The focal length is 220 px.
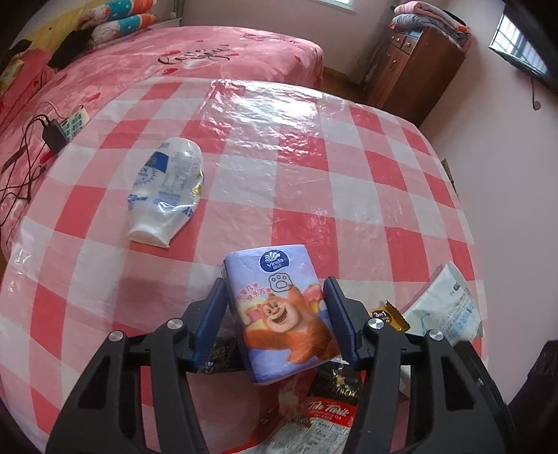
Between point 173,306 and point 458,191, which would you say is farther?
point 458,191

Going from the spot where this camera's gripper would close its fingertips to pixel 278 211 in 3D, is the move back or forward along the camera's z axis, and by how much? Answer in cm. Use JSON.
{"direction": "forward", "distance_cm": 5.0}

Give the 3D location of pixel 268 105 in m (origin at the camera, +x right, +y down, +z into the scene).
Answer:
(-0.011, -0.169, 0.261)

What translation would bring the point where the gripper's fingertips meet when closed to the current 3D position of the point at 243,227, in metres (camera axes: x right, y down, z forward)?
(-0.025, -0.035, 0.037)

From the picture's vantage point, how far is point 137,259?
5.42 inches

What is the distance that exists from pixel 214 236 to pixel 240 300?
0.227ft

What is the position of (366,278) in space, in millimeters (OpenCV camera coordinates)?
(76, 42, 165)

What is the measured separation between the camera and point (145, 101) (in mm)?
234

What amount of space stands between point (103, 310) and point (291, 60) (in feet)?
3.137

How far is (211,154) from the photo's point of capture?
0.199 meters

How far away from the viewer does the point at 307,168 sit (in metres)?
0.212

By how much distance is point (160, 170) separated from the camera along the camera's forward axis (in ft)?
0.498

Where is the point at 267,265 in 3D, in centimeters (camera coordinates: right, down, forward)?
(-0.5, 2.1, 11.9)

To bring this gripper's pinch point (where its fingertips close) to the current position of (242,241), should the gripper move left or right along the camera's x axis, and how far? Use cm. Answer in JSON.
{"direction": "left", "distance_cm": 2.5}

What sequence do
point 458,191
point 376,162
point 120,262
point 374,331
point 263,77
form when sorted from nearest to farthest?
point 374,331 < point 120,262 < point 376,162 < point 263,77 < point 458,191

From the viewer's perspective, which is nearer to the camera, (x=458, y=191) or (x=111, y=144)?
(x=111, y=144)

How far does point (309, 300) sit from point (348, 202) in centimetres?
12.5

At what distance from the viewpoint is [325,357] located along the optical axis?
88 millimetres

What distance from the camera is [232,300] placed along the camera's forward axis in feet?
0.347

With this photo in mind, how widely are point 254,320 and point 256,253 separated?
0.040 m

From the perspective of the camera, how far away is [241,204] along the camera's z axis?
0.177 m

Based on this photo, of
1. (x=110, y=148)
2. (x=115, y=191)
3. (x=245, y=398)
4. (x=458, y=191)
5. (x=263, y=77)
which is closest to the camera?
(x=245, y=398)

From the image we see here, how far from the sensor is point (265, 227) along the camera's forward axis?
0.561 feet

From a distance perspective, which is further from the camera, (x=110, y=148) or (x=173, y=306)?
(x=110, y=148)

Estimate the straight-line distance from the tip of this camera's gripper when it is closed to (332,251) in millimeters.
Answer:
63

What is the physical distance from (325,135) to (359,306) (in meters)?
0.221

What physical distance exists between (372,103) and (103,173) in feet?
5.640
